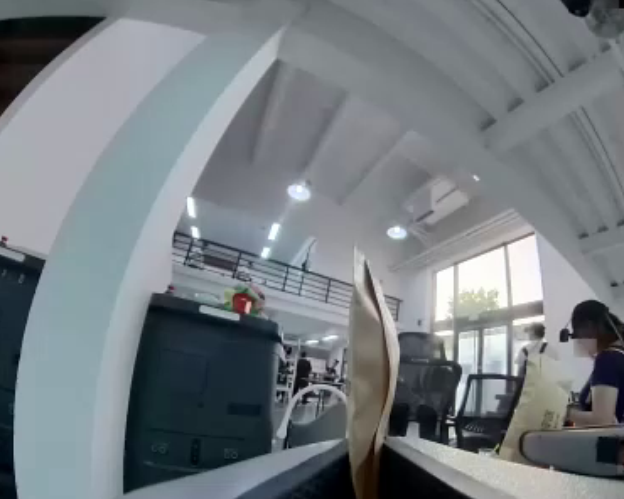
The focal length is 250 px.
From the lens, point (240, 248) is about 23 feet away.
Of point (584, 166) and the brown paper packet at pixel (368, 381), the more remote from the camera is point (584, 166).
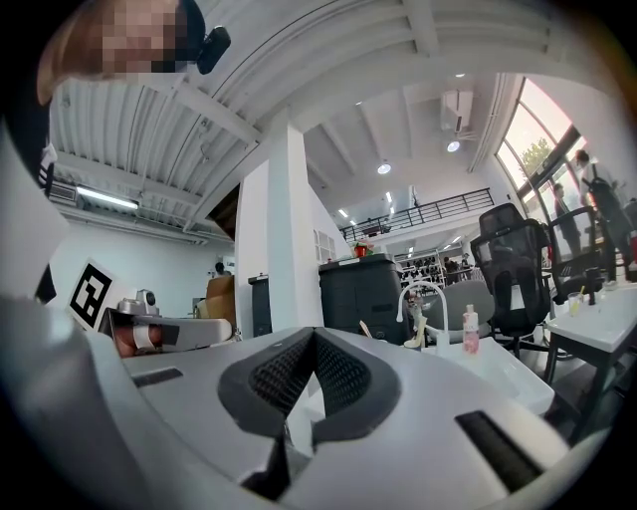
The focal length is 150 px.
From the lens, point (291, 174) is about 3 feet away.
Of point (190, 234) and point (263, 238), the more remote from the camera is point (190, 234).
